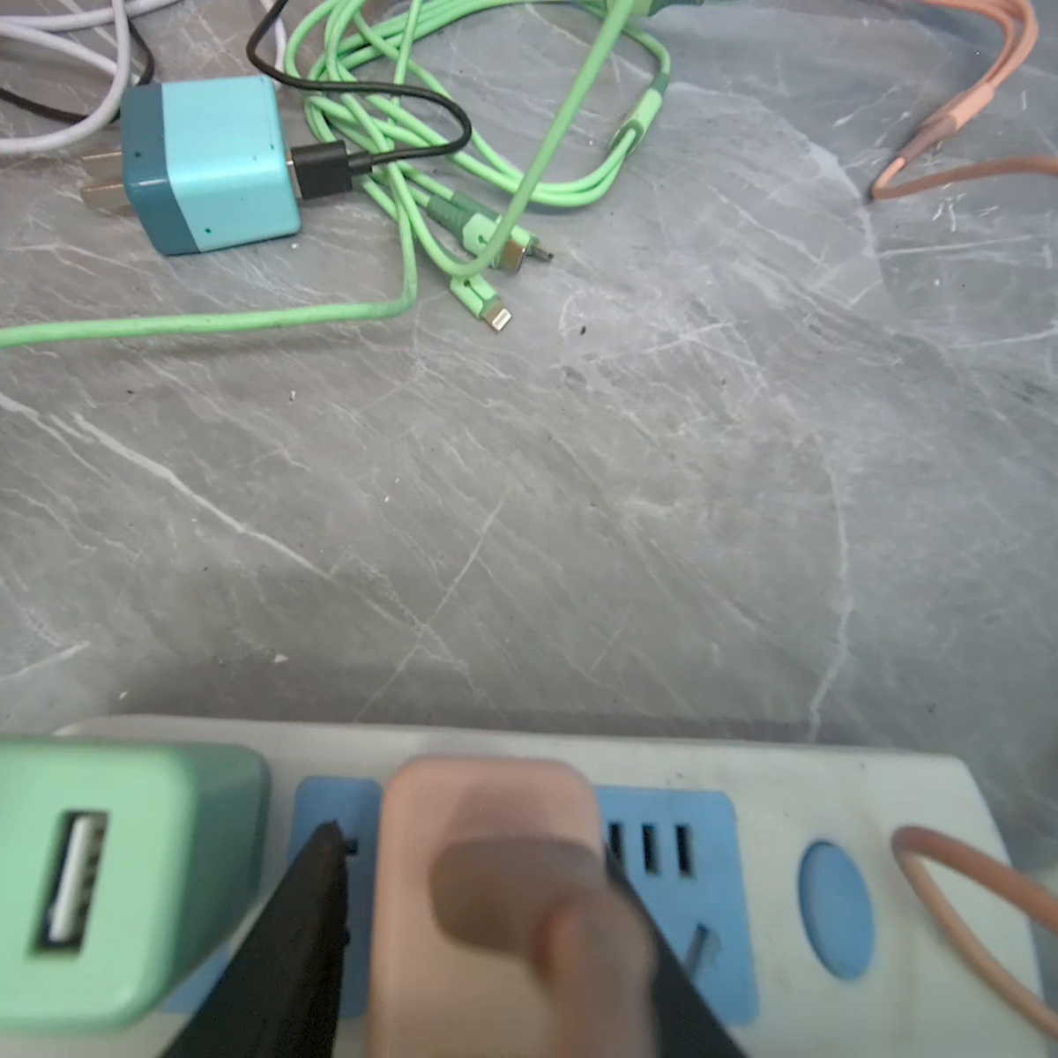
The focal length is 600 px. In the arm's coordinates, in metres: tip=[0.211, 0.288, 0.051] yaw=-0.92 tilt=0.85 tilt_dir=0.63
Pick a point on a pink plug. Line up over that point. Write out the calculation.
Pink plug: at (497, 796)
Going straight down, the gripper lands at: (445, 849)
Error right in the image ~ 0.007 m
Error up in the image ~ 0.007 m
Image right, in the arm's axes = (cos(yaw), sin(yaw)) = (cos(-0.92), sin(-0.92)) = (0.606, -0.796)
Image up, in the arm's axes = (-sin(yaw), cos(yaw)) = (0.796, 0.606)
Move = error right * image right + error up * image up = 0.007 * (0.606, -0.796) + 0.007 * (0.796, 0.606) = (0.010, -0.001) m
Goal = tip + move = (0.211, 0.288) + (0.010, -0.001) = (0.221, 0.287) m
Distance to move = sqrt(0.010**2 + (-0.001)**2) = 0.010 m
Already lined up (within 0.02 m)? 0.010 < 0.02, so yes
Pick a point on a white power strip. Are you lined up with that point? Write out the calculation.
White power strip: at (927, 796)
Going straight down, the gripper lands at: (445, 849)
Error right in the image ~ 0.095 m
Error up in the image ~ 0.006 m
Image right, in the arm's axes = (cos(yaw), sin(yaw)) = (cos(-0.92), sin(-0.92)) = (0.606, -0.796)
Image up, in the arm's axes = (-sin(yaw), cos(yaw)) = (0.796, 0.606)
Move = error right * image right + error up * image up = 0.095 * (0.606, -0.796) + 0.006 * (0.796, 0.606) = (0.062, -0.072) m
Goal = tip + move = (0.211, 0.288) + (0.062, -0.072) = (0.273, 0.216) m
Distance to move = sqrt(0.062**2 + (-0.072)**2) = 0.095 m
Lined up (within 0.02 m)? 0.095 >= 0.02, so no
